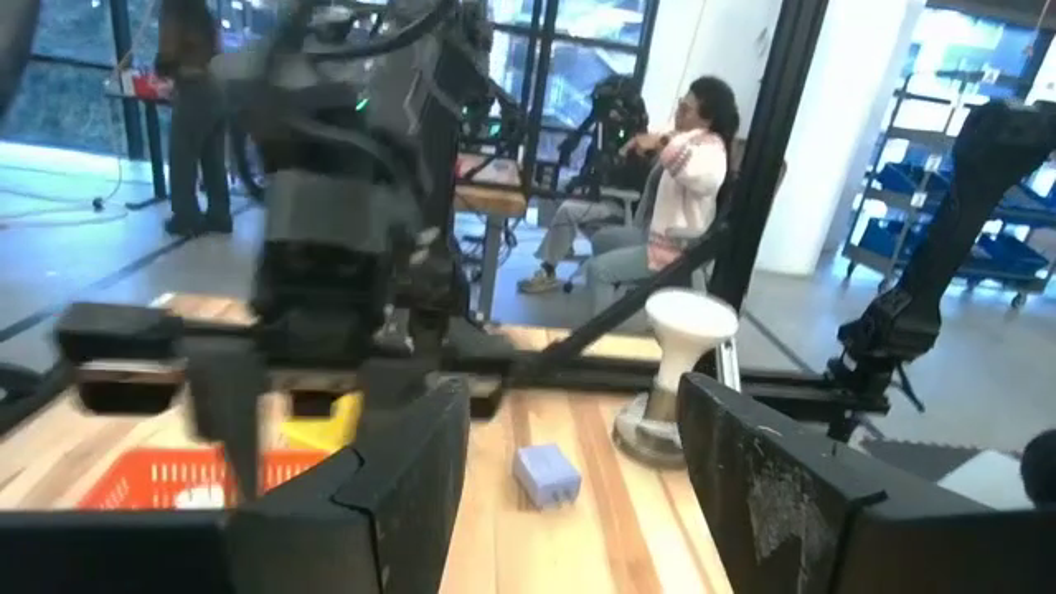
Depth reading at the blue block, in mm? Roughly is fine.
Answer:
Roughly 489 mm.
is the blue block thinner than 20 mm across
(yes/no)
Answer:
no
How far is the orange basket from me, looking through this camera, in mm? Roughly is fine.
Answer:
Roughly 413 mm.
